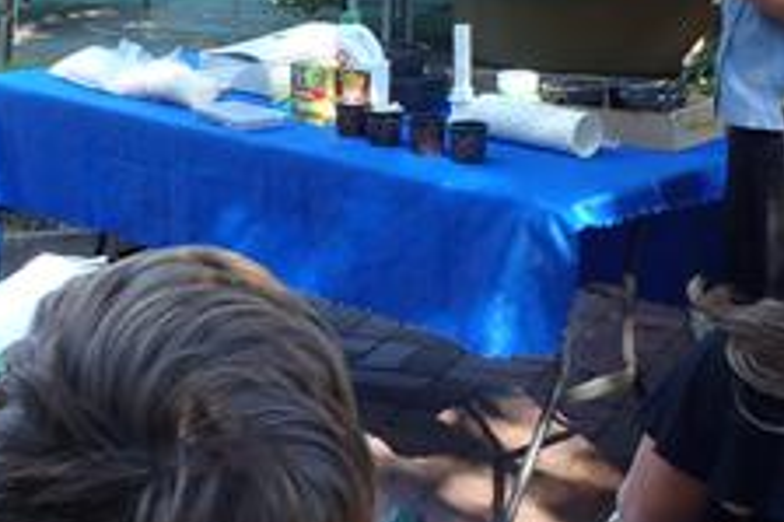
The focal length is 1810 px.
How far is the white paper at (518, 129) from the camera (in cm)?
395.0
